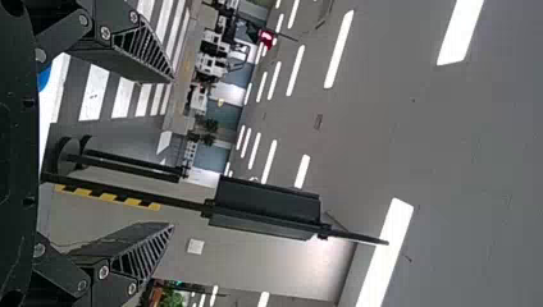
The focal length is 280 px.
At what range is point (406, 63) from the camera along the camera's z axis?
266.7 centimetres

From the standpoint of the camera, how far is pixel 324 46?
493.4cm

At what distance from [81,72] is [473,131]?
2.717m

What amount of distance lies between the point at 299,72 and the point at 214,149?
4065 mm

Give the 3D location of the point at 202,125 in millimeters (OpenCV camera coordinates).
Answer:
(-2170, -816, 8711)

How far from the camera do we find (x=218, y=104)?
8832 mm

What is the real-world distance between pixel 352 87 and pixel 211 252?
102.74 inches

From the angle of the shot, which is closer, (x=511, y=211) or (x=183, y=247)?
(x=511, y=211)

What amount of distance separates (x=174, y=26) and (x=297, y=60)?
2.857 metres

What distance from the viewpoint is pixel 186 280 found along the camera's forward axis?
2311mm

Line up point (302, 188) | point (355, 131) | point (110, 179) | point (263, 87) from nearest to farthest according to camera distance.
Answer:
point (110, 179) < point (355, 131) < point (302, 188) < point (263, 87)

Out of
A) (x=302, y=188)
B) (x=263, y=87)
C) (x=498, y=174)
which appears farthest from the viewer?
(x=263, y=87)

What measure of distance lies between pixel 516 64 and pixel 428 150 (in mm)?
759

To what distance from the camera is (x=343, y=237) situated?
70.65 inches

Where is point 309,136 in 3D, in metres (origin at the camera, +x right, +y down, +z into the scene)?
(0.614, -0.260, 4.599)

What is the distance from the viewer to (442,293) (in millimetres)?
1733

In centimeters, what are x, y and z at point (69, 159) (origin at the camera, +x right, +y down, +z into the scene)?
(-147.3, 5.4, 200.1)

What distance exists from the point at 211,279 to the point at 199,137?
21.685ft

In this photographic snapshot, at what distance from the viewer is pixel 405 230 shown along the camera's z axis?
2.164 meters

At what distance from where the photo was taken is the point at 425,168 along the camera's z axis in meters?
2.130

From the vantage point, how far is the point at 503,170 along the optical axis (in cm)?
158.4

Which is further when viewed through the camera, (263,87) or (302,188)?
(263,87)

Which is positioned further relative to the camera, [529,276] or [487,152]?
[487,152]
